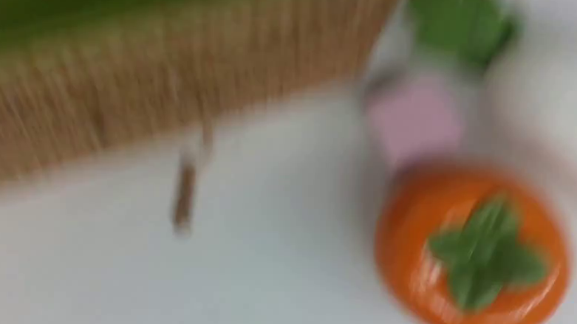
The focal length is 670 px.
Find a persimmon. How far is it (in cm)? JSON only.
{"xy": [474, 251], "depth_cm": 26.1}
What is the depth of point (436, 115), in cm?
29.6
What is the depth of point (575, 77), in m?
0.324
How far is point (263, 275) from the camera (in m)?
0.326
